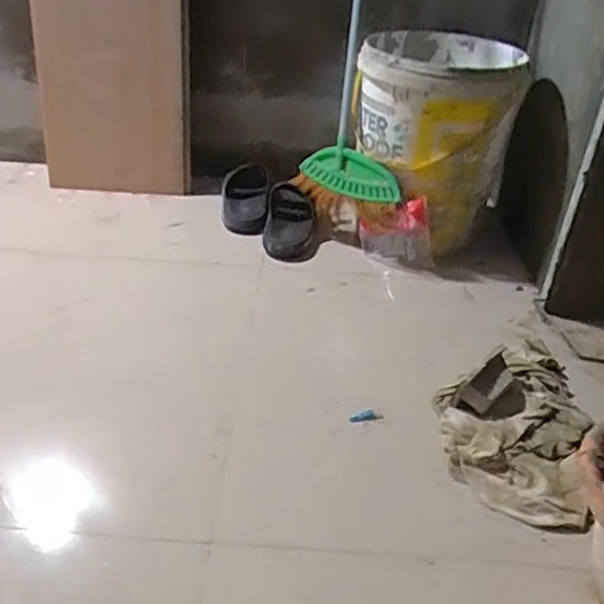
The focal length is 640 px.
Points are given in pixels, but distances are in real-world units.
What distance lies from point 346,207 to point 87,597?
89.3 centimetres

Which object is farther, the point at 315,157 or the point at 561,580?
the point at 315,157

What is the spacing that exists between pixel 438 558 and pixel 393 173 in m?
0.691

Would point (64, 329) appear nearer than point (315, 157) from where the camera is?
Yes

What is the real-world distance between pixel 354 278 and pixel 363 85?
0.358 metres

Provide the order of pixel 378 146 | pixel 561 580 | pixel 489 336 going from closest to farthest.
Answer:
pixel 561 580 < pixel 489 336 < pixel 378 146

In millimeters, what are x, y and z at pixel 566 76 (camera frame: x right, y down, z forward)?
(479, -409, 1163)

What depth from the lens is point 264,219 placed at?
1332 millimetres

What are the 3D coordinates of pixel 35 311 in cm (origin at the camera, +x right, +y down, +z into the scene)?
(-46.2, 1.7, 111.2)

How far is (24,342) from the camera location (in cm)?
105.2

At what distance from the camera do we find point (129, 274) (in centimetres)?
117.5

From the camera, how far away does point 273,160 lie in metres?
1.490

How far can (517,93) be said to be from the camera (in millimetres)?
1089

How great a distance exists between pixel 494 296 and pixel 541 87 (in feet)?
1.418

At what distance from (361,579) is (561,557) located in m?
0.226

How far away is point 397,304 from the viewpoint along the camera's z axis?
113.8 cm

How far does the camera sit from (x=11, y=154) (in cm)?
149.8

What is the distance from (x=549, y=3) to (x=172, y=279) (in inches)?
34.05

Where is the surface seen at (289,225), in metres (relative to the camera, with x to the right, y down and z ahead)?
(-0.025, -0.156, 1.312)

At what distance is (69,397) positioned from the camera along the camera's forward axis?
3.036ft

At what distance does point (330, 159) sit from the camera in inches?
49.53

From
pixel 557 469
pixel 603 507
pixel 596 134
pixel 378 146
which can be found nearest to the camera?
pixel 603 507
